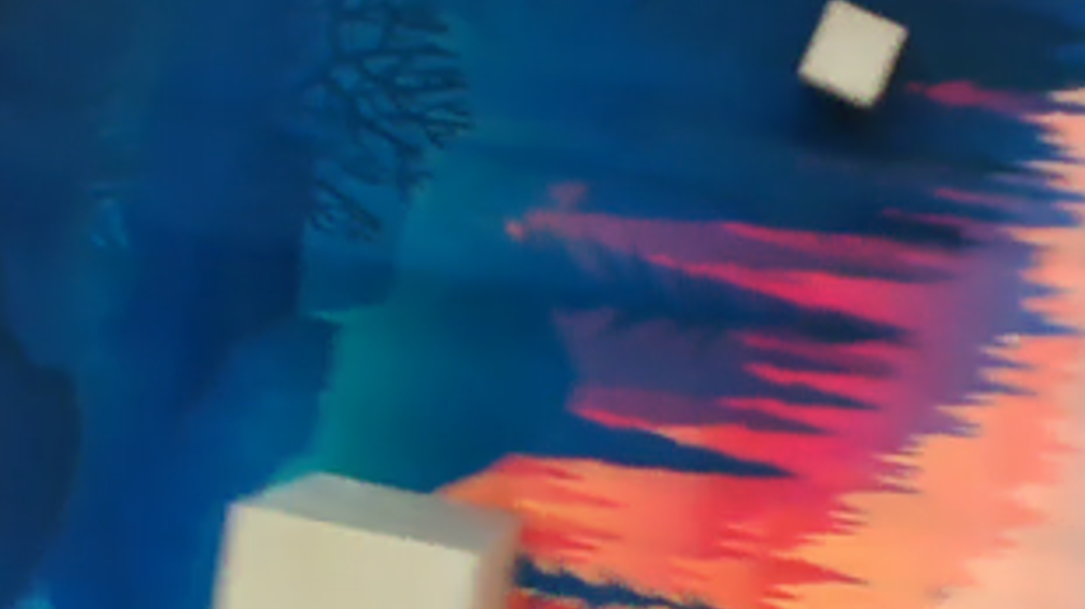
Grasp planning: width of the block seen at (x=859, y=40)?
Roughly 22 mm.
Give me the range from the camera to the block seen at (x=859, y=40).
Approximately 404 mm.
